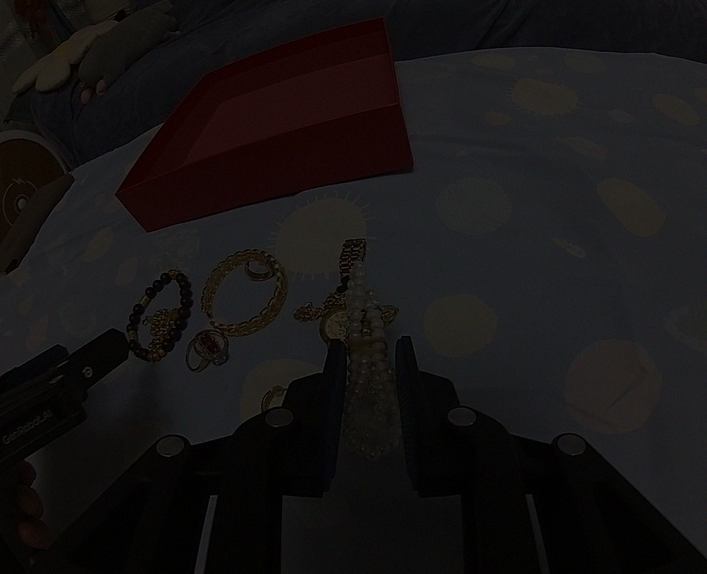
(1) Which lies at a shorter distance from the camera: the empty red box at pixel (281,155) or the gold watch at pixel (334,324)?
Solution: gold watch
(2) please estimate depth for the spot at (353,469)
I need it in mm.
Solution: 140
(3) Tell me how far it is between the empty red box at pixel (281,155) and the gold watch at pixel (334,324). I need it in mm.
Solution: 119
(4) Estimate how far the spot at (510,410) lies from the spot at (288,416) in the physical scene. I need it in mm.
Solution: 100
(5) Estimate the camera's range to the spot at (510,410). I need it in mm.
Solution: 136
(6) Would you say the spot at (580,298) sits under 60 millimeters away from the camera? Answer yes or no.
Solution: No
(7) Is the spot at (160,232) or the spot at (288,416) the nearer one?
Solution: spot at (288,416)
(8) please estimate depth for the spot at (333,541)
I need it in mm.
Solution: 123
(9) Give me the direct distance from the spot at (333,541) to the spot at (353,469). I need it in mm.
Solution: 34
